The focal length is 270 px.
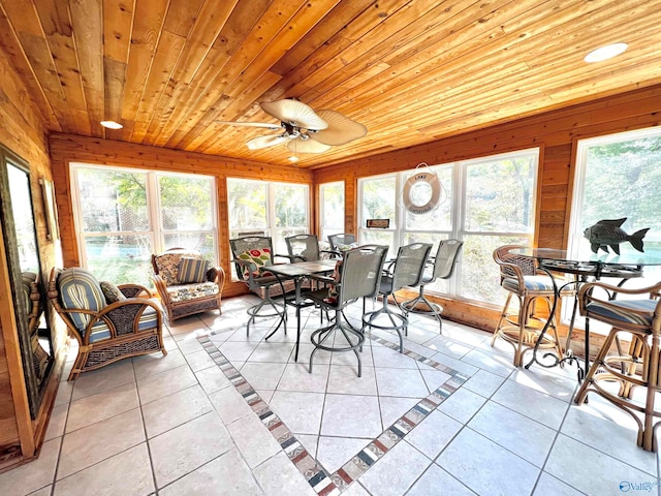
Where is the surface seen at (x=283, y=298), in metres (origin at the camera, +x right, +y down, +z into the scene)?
(-0.51, 0.54, 2.90)

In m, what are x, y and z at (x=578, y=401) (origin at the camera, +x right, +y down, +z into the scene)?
(1.74, 1.08, 1.88)

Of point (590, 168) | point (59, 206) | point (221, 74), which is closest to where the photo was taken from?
point (221, 74)

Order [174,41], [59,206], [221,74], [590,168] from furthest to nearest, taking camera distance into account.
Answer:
[59,206] → [590,168] → [221,74] → [174,41]

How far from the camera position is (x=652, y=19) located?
141 cm

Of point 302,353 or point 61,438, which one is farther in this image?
point 302,353

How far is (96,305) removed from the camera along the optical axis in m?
2.25

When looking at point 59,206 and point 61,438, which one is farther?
point 59,206

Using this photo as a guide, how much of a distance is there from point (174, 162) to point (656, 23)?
479 cm

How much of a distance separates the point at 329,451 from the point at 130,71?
2.81 m

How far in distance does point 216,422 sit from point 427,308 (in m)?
3.02

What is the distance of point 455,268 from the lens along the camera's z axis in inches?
142

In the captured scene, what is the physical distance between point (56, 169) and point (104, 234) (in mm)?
875

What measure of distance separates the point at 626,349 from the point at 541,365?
811 mm

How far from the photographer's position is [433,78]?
200cm

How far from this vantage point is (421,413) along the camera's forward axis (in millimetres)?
1823

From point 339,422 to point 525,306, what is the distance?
189 centimetres

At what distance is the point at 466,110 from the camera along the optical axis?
8.62ft

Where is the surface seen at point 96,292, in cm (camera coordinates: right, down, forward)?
(-199, 38, 228)

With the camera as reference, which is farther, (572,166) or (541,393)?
(572,166)

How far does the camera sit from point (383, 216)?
4.45 metres

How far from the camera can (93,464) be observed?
145 cm

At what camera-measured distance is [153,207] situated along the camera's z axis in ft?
12.7
